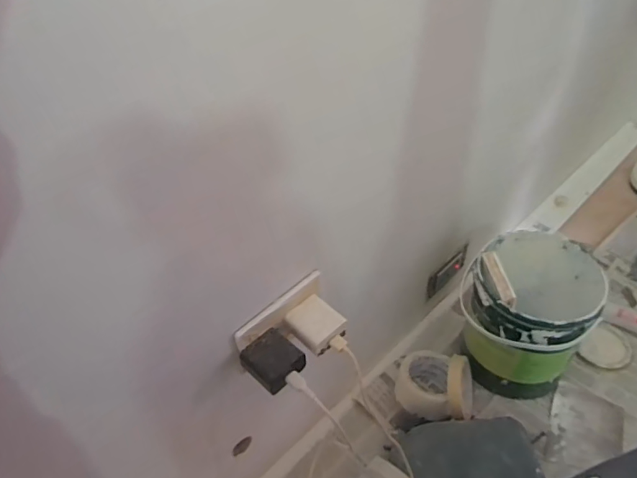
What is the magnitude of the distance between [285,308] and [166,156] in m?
0.245

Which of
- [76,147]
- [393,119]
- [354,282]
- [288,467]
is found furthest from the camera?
[288,467]

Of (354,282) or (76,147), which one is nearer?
(76,147)

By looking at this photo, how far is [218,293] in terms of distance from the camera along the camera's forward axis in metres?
0.448

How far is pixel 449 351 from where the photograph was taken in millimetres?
875

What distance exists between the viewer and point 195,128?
0.345m

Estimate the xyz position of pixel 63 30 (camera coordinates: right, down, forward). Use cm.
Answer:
(-13.3, -10.9, 25.1)

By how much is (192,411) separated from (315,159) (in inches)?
11.75

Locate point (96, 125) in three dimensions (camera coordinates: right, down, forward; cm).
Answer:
(-13.0, -6.7, 28.1)

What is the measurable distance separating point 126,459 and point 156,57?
14.82 inches

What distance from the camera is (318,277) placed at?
21.80 inches

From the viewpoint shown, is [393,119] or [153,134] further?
[393,119]

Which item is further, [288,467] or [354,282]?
[288,467]

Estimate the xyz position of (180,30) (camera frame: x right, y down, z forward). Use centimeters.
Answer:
(-9.1, -13.7, 31.6)

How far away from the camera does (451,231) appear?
31.09 inches

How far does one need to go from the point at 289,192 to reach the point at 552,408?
616 mm

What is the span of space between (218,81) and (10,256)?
17.9 centimetres

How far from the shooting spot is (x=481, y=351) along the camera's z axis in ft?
2.506

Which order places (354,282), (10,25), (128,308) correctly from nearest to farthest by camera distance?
(10,25)
(128,308)
(354,282)

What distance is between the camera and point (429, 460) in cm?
63.7

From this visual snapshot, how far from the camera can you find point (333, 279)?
59.5 centimetres

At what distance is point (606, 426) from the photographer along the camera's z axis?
2.461 ft

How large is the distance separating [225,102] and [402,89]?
20.0 cm
